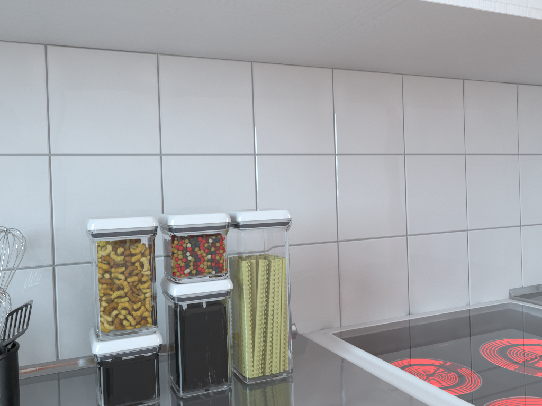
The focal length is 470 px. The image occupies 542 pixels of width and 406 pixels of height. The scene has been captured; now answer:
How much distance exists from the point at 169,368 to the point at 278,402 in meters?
0.18

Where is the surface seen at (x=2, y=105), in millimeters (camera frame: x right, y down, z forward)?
(-412, -149, 759)

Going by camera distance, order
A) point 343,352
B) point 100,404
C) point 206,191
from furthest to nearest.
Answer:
point 206,191
point 343,352
point 100,404

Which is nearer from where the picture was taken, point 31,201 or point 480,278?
point 31,201

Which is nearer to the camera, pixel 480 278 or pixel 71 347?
pixel 71 347

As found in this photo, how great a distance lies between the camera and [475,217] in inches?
45.8

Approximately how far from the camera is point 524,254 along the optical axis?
48.5 inches

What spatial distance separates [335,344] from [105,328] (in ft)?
1.47

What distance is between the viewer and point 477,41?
852mm

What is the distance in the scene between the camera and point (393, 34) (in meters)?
0.79

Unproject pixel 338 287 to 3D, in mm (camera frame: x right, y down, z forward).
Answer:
(175, 192, 1007)

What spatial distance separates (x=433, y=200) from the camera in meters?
1.11

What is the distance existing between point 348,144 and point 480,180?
1.30ft

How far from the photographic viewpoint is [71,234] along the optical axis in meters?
0.80

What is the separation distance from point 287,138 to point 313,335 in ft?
1.32

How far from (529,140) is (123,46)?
1048mm

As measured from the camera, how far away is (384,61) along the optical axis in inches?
38.0

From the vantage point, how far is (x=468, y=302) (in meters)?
1.15

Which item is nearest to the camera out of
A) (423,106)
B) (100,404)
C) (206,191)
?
(100,404)

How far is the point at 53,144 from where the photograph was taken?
788mm

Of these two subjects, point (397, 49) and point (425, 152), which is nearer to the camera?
point (397, 49)

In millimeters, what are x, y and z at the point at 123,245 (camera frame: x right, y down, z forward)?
(-180, 64, 630)

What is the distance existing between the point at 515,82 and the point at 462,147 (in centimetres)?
25
